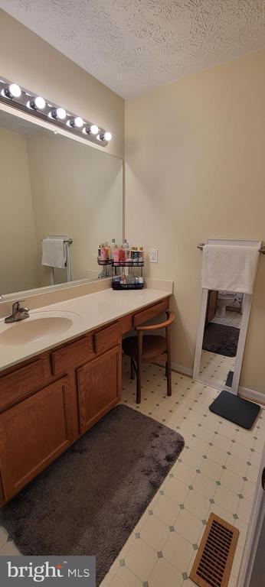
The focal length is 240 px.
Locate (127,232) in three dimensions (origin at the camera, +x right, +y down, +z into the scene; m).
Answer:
(-0.05, -0.58, 2.27)

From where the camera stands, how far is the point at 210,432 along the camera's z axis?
5.17ft

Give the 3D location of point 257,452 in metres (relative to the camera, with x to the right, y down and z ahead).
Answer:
(0.76, 0.97, 1.44)

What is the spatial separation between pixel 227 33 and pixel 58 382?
2.13 metres

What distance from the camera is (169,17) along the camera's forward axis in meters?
1.25

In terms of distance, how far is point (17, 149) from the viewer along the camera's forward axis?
1379 mm

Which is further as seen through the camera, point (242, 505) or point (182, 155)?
point (182, 155)

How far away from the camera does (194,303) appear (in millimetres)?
2023

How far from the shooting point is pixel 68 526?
3.50 ft

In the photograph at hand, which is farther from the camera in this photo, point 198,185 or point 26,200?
point 198,185

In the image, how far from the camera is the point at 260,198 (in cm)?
158

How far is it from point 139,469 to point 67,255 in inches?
57.8

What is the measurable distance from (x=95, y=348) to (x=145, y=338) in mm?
777

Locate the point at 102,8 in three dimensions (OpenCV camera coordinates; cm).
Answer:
(-15, -146, 121)

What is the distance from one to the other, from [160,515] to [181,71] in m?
2.68

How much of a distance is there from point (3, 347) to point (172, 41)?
6.41 feet

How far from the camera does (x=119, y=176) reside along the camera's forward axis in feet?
7.07

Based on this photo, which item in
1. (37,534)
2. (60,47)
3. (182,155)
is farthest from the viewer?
(182,155)

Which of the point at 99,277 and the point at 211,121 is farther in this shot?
the point at 99,277

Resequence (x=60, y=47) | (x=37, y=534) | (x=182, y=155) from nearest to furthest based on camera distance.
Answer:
1. (x=37, y=534)
2. (x=60, y=47)
3. (x=182, y=155)

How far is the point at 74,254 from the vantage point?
188cm

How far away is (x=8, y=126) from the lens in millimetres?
1329

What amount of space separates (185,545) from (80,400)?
0.78 m
